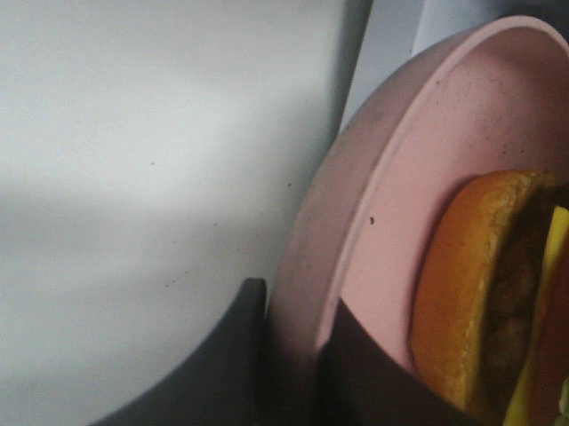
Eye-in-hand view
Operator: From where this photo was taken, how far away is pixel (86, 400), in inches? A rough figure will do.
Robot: 6 in
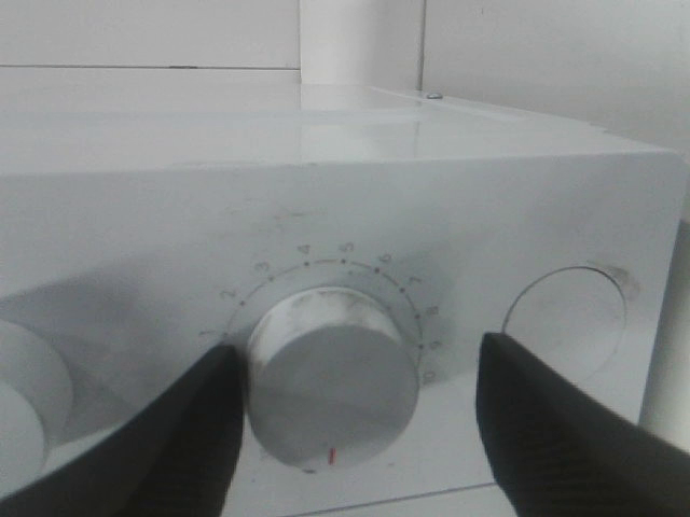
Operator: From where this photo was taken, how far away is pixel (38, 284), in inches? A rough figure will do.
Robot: 4 in
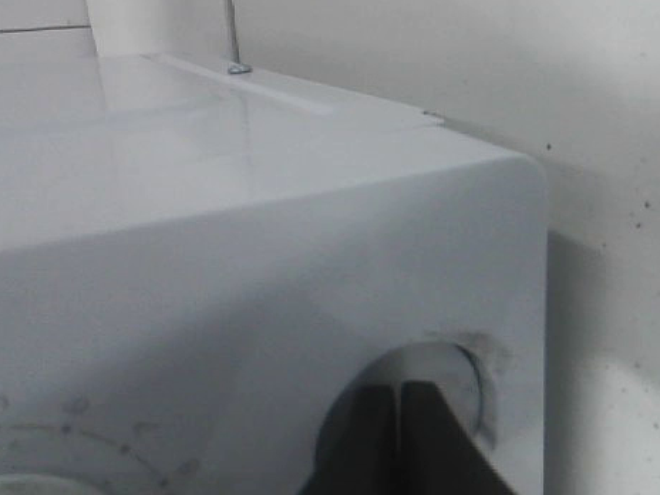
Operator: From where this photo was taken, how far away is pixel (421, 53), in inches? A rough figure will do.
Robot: 7 in
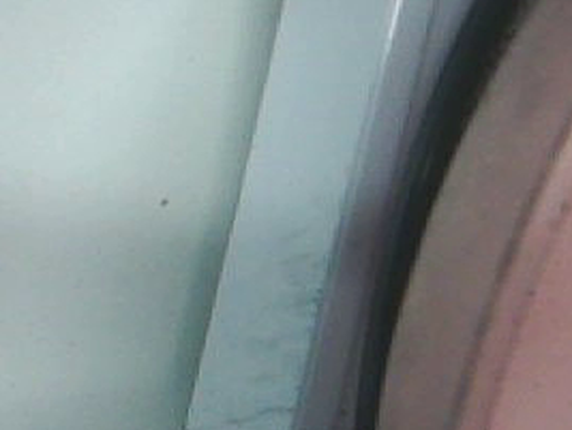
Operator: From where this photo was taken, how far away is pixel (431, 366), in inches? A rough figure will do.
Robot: 4 in
